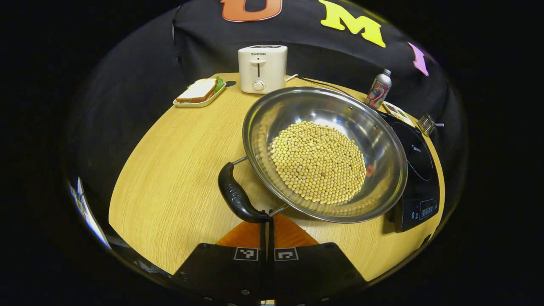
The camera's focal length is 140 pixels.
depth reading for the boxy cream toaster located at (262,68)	262 mm
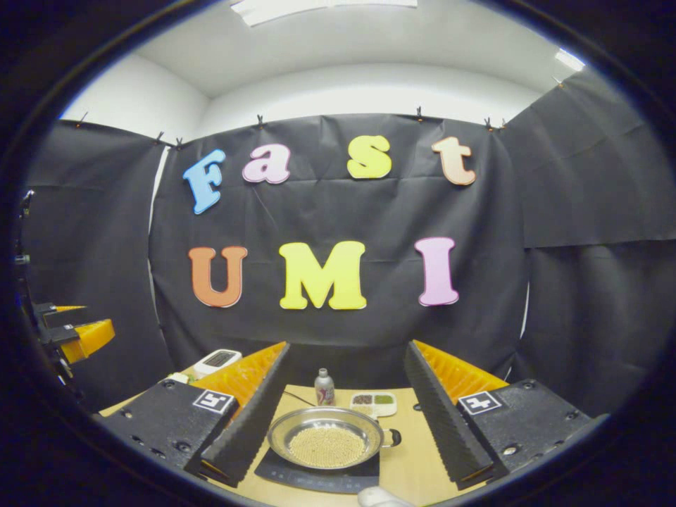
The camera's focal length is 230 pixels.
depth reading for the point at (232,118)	1225 mm
